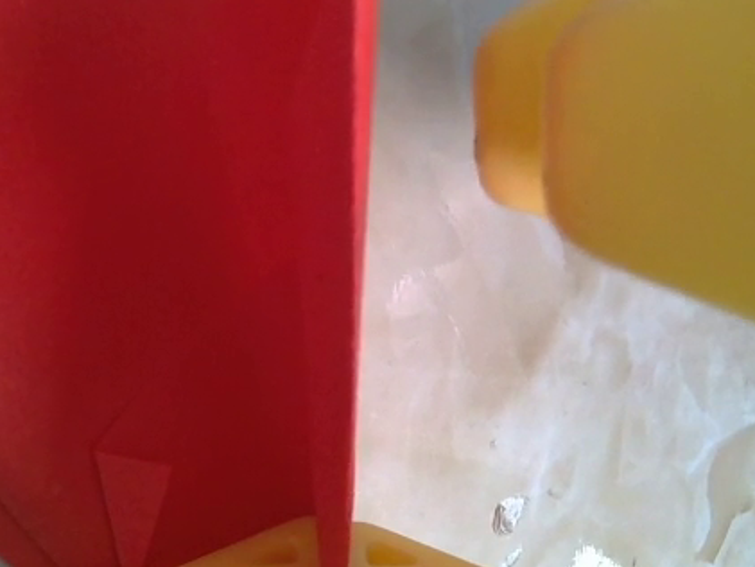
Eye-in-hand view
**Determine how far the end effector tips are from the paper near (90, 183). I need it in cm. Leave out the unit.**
6

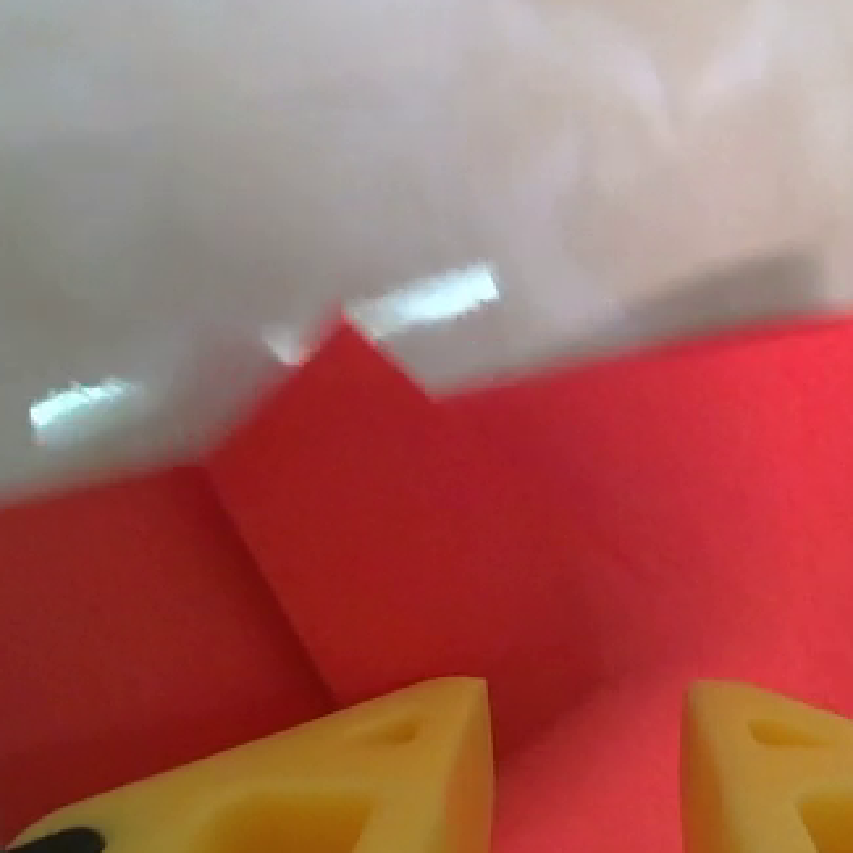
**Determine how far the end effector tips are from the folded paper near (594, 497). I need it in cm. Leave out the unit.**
2

